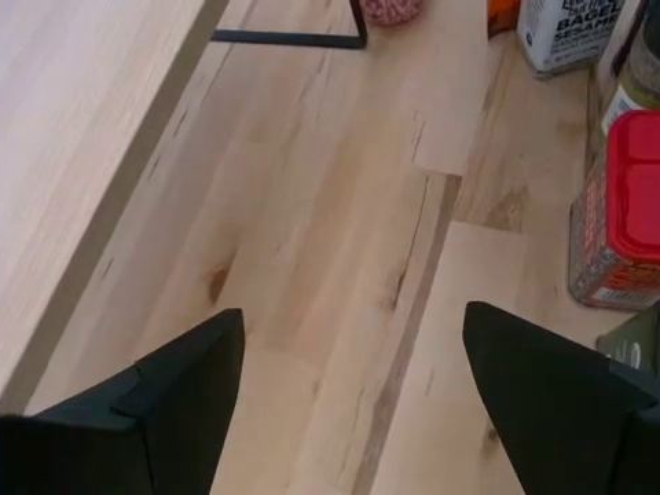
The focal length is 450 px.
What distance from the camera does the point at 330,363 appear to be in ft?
0.856

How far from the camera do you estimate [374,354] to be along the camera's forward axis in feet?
0.842

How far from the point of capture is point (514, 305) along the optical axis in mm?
247

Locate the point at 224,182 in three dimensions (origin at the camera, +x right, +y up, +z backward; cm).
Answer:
(-7.9, 4.8, -33.0)

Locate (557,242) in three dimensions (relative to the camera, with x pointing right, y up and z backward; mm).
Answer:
(128, 3, -253)

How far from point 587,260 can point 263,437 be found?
7.64 inches

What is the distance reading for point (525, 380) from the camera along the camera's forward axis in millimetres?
80

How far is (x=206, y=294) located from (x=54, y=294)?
0.153 metres

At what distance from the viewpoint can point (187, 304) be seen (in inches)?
11.83

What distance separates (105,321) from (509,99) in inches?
12.47

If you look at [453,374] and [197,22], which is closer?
[197,22]

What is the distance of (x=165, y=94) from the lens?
0.569 ft

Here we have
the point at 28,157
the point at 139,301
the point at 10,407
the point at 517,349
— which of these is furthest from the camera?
the point at 139,301

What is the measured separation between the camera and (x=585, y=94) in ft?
0.925

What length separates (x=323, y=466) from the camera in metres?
0.241

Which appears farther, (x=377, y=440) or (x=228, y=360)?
(x=377, y=440)

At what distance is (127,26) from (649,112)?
0.221 meters

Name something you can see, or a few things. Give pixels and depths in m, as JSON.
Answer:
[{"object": "white jar", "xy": [574, 33], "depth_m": 0.257}]
